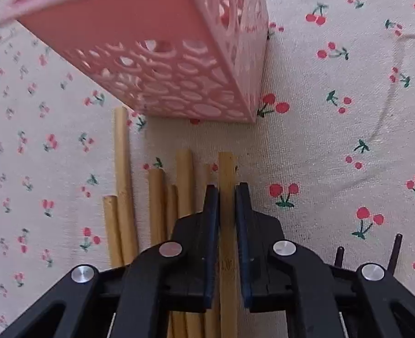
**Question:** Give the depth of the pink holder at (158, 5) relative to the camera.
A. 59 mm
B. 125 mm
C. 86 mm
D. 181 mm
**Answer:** A. 59 mm

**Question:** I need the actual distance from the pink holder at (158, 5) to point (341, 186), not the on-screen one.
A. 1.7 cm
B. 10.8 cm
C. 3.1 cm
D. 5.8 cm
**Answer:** B. 10.8 cm

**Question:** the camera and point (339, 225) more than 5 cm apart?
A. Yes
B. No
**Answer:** A. Yes

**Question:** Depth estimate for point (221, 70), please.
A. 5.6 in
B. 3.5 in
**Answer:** B. 3.5 in

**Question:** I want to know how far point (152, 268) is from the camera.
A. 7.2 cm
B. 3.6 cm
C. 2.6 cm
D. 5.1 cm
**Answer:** A. 7.2 cm

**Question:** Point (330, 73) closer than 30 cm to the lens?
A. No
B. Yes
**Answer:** B. Yes

